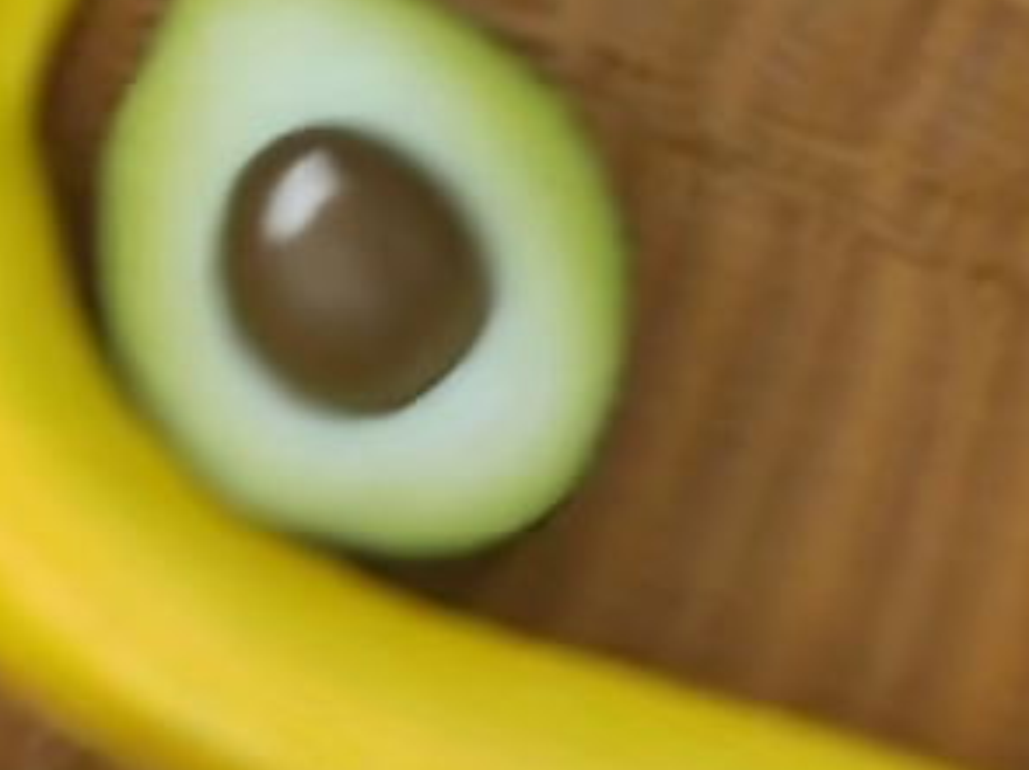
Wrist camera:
### In a per-half count of items, which half's total, left or right, does the light orange-brown basket at (985,131) add to?
A. left B. right
B.

### Suppose the image is cut down the middle and the two halves trade places. Would the part of the light orange-brown basket at (985,131) then sit in the left-hand half?
A. yes B. no
A.

